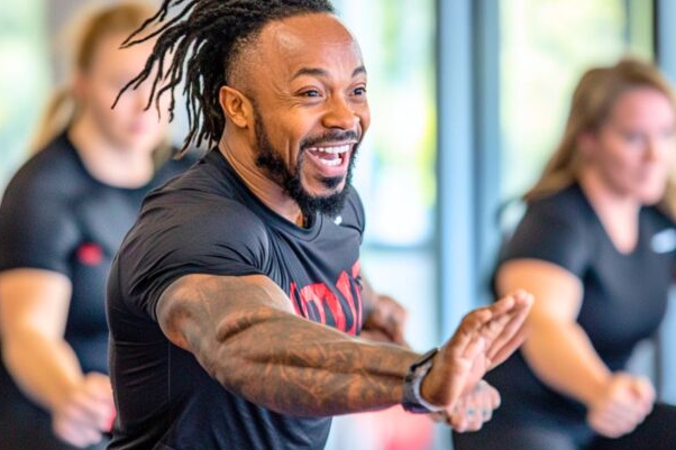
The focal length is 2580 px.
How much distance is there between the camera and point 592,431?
17.6ft

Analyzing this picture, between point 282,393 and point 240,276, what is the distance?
0.83 feet

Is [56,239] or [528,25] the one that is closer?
[56,239]

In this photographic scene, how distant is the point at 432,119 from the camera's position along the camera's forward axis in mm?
8384

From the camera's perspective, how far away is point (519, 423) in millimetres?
5165

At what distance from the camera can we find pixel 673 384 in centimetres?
742

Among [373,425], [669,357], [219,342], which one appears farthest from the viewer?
[373,425]

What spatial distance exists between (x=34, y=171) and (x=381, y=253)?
341cm

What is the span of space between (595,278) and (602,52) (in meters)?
2.68

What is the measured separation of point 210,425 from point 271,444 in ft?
0.39

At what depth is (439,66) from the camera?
27.3 ft

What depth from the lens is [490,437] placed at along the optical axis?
5.17m

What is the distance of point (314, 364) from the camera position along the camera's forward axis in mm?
2726

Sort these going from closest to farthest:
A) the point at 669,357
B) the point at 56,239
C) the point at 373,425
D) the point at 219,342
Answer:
the point at 219,342 < the point at 56,239 < the point at 669,357 < the point at 373,425

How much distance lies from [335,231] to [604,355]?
6.05 feet

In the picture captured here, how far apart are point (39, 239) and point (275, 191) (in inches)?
70.9

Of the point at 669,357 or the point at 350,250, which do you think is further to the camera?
the point at 669,357

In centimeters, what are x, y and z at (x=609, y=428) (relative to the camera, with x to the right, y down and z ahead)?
(49, 37, 469)

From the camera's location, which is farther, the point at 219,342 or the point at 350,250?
the point at 350,250

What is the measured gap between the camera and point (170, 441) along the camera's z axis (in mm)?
3319

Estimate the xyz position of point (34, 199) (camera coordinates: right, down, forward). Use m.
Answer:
(-0.62, -0.05, 5.23)

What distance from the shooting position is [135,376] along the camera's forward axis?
3376mm

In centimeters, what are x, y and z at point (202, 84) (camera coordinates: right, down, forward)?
(-20, -21, 379)
